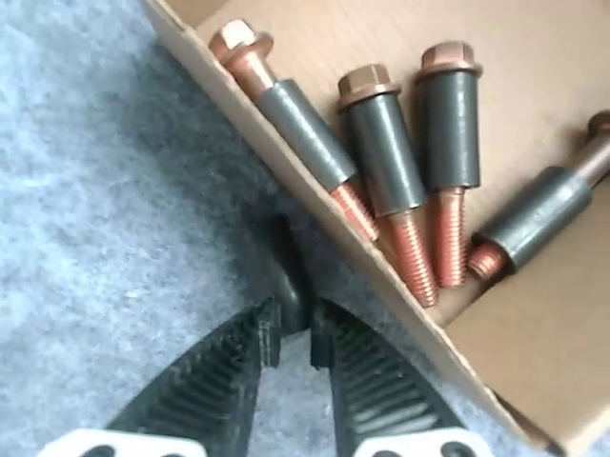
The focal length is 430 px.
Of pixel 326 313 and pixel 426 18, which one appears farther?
pixel 426 18

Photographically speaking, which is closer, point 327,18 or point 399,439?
point 399,439

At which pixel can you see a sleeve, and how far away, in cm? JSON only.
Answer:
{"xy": [287, 266], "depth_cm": 12.3}

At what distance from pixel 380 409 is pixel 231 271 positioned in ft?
0.23

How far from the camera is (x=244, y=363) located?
0.322 feet

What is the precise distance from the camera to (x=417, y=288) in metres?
0.13

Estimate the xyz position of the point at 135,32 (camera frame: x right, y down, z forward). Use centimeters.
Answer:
(-5.6, -6.1, 13.5)

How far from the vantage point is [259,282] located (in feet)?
0.45

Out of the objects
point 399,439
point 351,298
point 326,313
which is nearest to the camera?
point 399,439

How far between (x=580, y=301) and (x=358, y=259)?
0.06 m

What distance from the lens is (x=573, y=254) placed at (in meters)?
0.13

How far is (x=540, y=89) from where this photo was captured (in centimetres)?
14.9

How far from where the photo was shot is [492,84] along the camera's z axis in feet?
0.48

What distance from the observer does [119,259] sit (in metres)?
0.13

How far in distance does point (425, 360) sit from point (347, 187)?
0.209ft

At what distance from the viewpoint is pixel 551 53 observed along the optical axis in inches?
5.91

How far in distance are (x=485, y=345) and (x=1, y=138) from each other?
0.15 m

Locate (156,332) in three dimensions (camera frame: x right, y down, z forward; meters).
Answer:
(-0.049, 0.032, 0.132)
